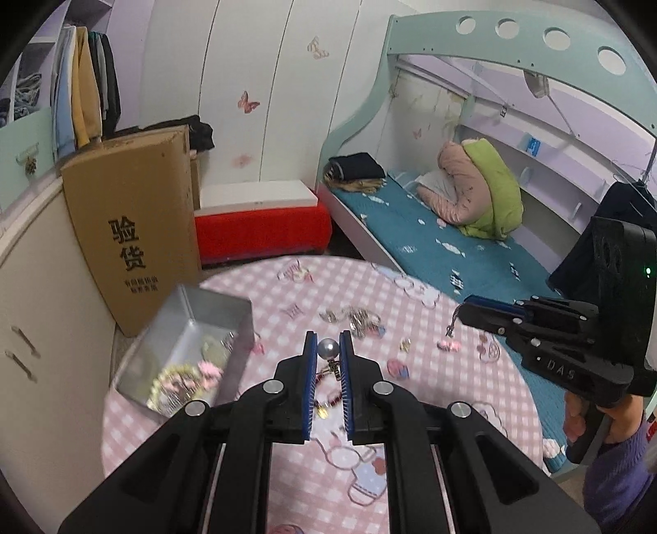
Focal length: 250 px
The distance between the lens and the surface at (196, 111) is 1.00 meters.
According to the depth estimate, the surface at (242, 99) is 1.07 meters from the camera.
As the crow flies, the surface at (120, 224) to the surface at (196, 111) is 0.81 meters.
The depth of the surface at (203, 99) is 0.97 meters.
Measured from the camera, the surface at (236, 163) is 1.31 meters away.
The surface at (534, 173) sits 1.20 meters from the camera.
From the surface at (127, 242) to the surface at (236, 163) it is 0.87 meters.
